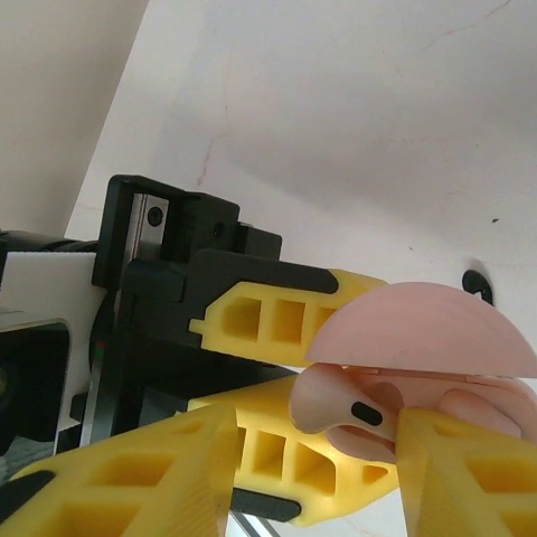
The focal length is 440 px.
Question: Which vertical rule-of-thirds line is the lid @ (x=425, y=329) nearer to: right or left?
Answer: right

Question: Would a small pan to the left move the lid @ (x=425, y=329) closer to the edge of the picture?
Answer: yes

